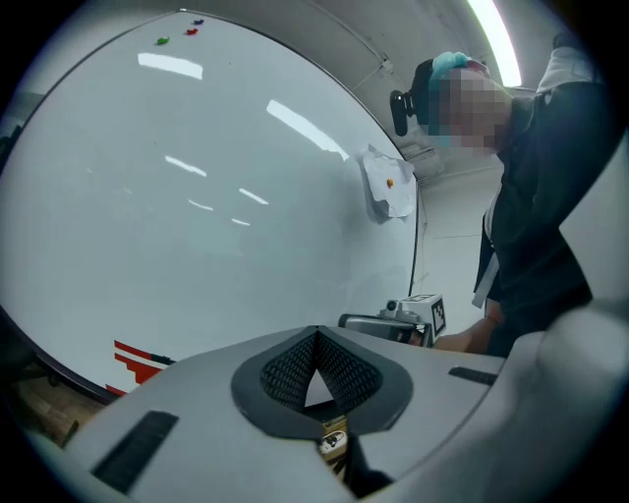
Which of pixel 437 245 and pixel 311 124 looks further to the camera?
pixel 437 245

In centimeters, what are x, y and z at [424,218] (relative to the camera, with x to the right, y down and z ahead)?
(155.6, -47.7, 181.6)

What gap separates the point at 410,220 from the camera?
1.615 feet

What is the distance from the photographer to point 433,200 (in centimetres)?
176.9

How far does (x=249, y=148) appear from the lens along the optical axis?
194 mm

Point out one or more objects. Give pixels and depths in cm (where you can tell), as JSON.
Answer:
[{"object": "person", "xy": [550, 195]}, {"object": "red magnet", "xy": [192, 32]}, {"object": "green magnet", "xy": [162, 40]}, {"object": "whiteboard", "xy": [196, 216], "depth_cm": 15.7}, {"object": "paper sheet", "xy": [388, 187], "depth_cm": 41.1}]

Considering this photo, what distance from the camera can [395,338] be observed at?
0.179m

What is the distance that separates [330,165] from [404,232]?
0.341 meters

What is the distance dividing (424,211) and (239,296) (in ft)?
8.084

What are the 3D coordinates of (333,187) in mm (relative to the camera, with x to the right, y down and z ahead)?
(38, -132, 287)

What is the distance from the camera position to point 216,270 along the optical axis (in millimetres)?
172

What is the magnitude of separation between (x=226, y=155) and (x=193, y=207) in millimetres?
91

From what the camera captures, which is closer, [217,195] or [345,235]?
[217,195]

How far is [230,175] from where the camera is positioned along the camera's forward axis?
7.10 inches

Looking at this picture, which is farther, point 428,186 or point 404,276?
point 428,186

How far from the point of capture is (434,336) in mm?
184

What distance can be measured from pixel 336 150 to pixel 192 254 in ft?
1.115

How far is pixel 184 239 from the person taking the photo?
14.9cm
